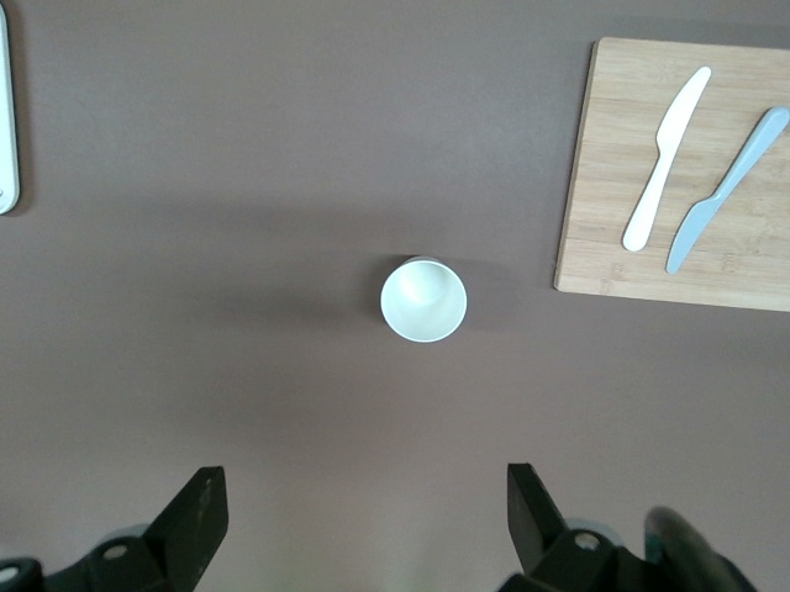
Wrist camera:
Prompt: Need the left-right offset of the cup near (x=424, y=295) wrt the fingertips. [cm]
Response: right: 4.1 centimetres

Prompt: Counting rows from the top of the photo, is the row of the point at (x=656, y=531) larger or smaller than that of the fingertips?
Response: larger

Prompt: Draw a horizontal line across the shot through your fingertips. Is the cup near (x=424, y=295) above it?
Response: yes

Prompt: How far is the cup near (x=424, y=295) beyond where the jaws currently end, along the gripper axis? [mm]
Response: 335 millimetres

